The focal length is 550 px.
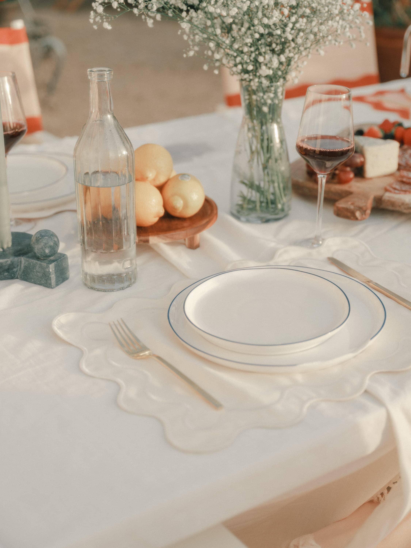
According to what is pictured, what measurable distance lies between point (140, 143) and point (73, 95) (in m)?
4.46

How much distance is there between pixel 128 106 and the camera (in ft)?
16.9

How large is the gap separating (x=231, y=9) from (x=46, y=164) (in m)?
0.59

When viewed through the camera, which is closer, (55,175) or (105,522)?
(105,522)

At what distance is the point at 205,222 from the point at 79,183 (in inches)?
10.2

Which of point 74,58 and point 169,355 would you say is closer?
point 169,355

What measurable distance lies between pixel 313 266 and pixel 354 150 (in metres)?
0.34

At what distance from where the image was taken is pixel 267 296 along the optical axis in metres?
0.78

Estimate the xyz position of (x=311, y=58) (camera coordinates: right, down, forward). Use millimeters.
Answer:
(408, -827, 2105)

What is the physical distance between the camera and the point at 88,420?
1.96 feet

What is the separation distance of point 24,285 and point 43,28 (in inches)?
205

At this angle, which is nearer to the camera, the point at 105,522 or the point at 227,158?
the point at 105,522

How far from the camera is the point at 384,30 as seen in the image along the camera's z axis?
3564 mm

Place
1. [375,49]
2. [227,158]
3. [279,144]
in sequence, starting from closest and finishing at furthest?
[279,144] → [227,158] → [375,49]

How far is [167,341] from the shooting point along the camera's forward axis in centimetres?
71

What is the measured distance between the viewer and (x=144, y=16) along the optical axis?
0.96 m

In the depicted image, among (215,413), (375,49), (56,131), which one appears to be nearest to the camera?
(215,413)

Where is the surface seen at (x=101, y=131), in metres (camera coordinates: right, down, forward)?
(-0.15, -0.21, 0.79)

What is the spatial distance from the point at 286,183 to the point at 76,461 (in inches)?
28.2

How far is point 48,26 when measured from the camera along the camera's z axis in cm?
693

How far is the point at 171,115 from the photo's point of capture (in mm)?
4938

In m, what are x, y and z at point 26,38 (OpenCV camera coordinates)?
(-0.62, -0.82, 1.90)

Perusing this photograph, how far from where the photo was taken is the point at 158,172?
1.01 metres
